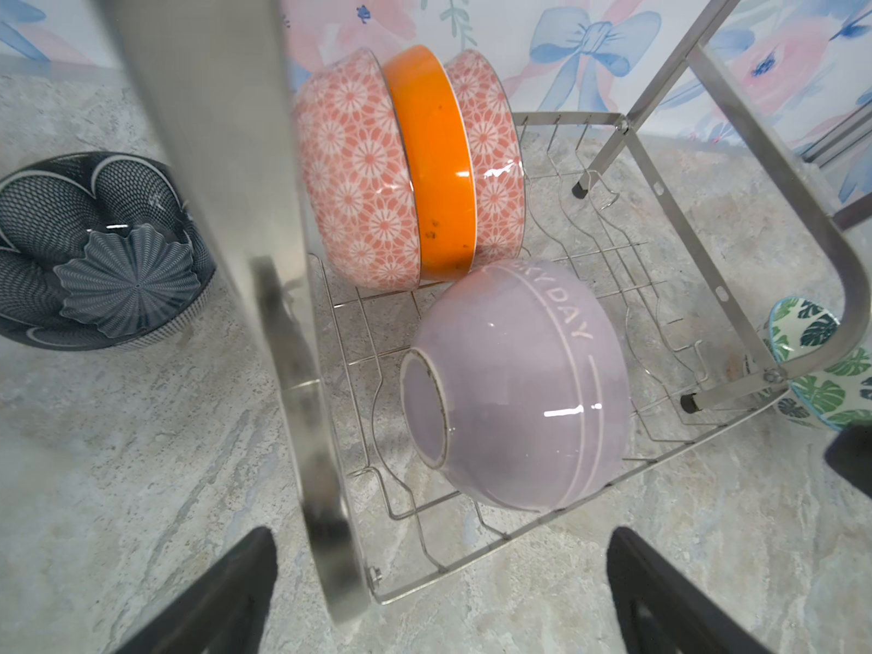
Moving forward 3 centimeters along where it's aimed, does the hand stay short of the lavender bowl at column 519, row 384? yes
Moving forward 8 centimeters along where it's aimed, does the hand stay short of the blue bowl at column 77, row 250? yes
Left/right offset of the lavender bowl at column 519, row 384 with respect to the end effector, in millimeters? It comes to 28 millimeters right.
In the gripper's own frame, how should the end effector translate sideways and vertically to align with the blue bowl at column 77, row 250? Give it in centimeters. Go 22.2 centimeters left and 3.1 centimeters up.
